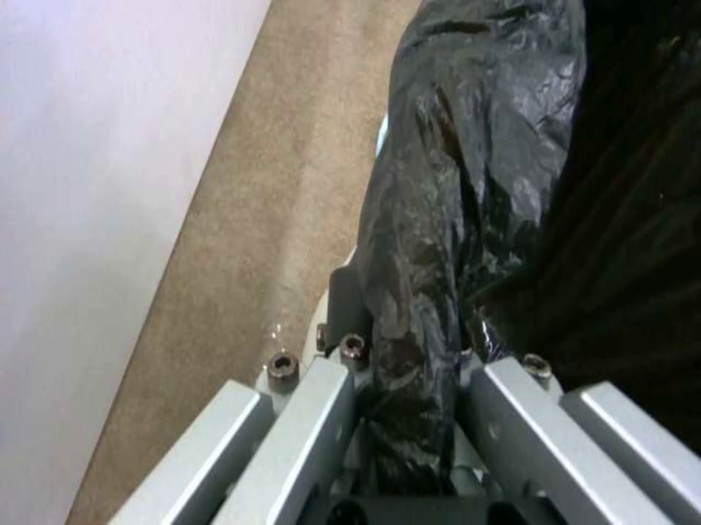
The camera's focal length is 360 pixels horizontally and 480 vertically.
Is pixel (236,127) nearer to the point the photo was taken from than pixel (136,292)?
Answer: no
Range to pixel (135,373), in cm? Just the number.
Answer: 41.3
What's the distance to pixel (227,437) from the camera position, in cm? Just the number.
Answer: 7.4
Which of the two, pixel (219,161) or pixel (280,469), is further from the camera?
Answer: pixel (219,161)
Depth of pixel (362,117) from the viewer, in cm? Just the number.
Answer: 67.5
